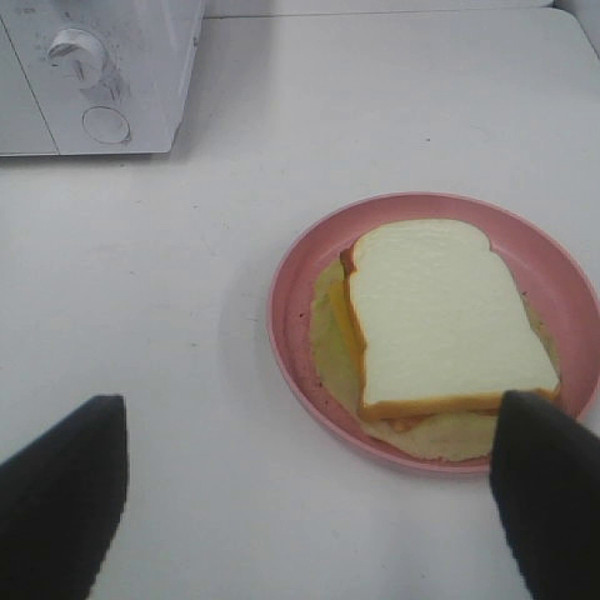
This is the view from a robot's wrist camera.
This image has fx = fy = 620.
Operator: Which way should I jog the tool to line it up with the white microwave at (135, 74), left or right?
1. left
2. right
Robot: 1. left
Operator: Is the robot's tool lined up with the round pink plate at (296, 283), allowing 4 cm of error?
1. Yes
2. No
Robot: 2. No
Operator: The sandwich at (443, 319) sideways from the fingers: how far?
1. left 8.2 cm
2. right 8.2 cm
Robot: 2. right 8.2 cm
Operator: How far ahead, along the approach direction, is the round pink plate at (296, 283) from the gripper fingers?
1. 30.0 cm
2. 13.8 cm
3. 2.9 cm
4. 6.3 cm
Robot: 1. 30.0 cm
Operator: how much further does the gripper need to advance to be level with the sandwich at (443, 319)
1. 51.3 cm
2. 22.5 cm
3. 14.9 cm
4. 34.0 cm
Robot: 2. 22.5 cm
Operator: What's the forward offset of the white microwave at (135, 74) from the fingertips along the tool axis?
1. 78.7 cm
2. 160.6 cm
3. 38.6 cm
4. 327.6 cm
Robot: 3. 38.6 cm
